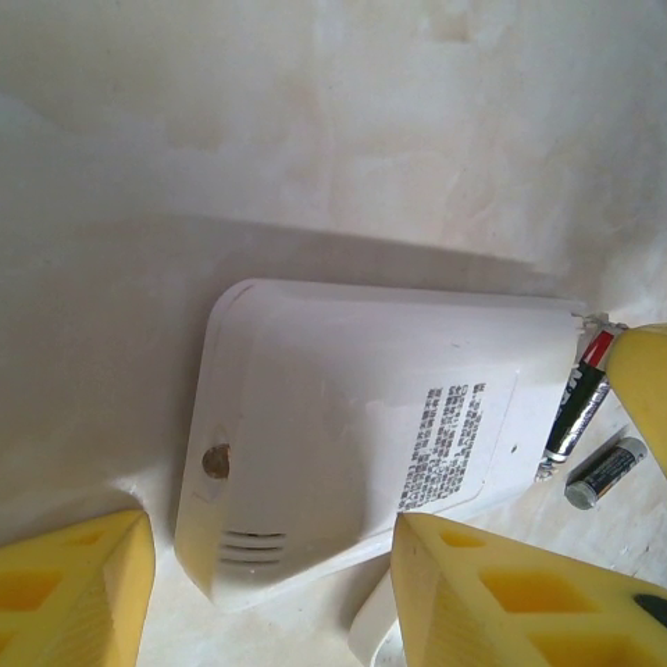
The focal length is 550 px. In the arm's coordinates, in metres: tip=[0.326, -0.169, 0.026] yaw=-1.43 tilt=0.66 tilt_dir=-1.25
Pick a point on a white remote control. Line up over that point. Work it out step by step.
White remote control: pixel (359, 445)
Going straight down, the gripper lands at: (272, 537)
Offset right in the image ≈ 0.012 m
Offset up in the image ≈ 0.016 m
Image right, in the arm's axes = (cos(yaw), sin(yaw)) = (cos(-1.43), sin(-1.43)) = (0.140, -0.990)
Image up, in the arm's axes = (-sin(yaw), cos(yaw)) = (0.990, 0.140)
Move = offset right × image right + offset up × image up = 0.012 × (0.140, -0.990) + 0.016 × (0.990, 0.140) = (0.018, -0.010) m
New position = tip + move = (0.326, -0.169) + (0.018, -0.010) = (0.344, -0.179) m
Length of the move = √(0.018² + (-0.010)²) = 0.021 m
Lined up already (within 0.02 m)? 0.021 ≥ 0.02, so no
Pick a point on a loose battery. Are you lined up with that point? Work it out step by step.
Loose battery: pixel (606, 473)
Going straight down, the gripper lands at: (272, 537)
Offset right in the image ≈ 0.157 m
Offset up in the image ≈ -0.051 m, after correcting for the viewing angle (in raw pixels, the point is above the landing spot)
Image right, in the arm's axes = (cos(yaw), sin(yaw)) = (cos(-1.43), sin(-1.43)) = (0.140, -0.990)
Image up, in the arm's axes = (-sin(yaw), cos(yaw)) = (0.990, 0.140)
Move = offset right × image right + offset up × image up = 0.157 × (0.140, -0.990) + (-0.051) × (0.990, 0.140) = (-0.029, -0.163) m
New position = tip + move = (0.326, -0.169) + (-0.029, -0.163) = (0.297, -0.332) m
Length of the move = √((-0.029)² + (-0.163)²) = 0.166 m
Lined up (within 0.02 m)? 0.166 ≥ 0.02, so no
